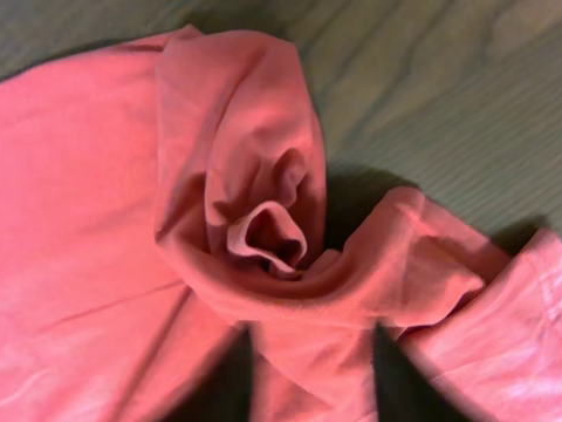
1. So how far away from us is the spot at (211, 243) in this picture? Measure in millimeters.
roughly 175 millimetres
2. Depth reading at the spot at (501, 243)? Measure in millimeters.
roughly 191 millimetres
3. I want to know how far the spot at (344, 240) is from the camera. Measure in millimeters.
roughly 198 millimetres
